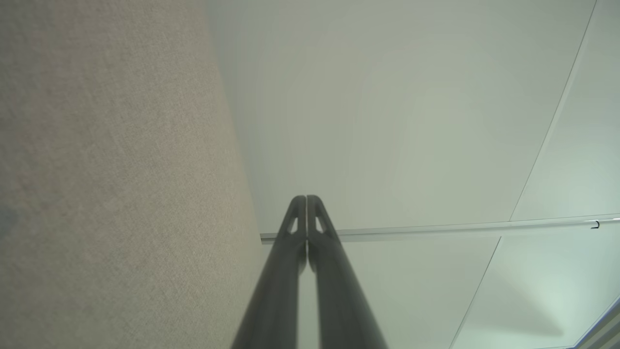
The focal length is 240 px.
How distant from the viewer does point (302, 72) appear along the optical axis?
627mm

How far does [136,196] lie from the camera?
172 millimetres

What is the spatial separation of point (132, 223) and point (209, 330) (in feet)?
0.537

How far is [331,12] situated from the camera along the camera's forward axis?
21.99 inches

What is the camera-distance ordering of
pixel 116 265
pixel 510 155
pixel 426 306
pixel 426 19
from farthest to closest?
pixel 426 306, pixel 510 155, pixel 426 19, pixel 116 265

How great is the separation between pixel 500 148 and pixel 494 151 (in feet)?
0.056

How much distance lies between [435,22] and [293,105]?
0.407 meters

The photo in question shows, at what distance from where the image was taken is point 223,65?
0.610 metres

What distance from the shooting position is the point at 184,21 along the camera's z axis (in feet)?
0.855

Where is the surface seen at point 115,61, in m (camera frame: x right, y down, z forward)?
(-0.137, -0.086, 0.159)

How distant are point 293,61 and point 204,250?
533 mm

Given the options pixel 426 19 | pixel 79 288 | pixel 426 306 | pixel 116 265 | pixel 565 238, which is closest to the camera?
pixel 79 288

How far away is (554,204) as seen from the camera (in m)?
0.783

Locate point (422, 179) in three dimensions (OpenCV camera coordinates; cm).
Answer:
(37.4, -1.8, 79.5)

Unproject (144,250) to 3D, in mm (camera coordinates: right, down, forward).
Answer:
(-126, 50, 176)

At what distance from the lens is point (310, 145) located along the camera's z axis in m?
0.737

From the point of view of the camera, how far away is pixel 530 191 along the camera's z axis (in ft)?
2.501

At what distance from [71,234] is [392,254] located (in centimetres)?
102.2

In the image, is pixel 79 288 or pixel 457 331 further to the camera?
pixel 457 331

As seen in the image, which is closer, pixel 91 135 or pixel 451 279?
pixel 91 135

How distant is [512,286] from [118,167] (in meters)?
1.354

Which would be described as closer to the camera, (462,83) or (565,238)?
(462,83)

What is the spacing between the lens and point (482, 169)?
76.5 cm
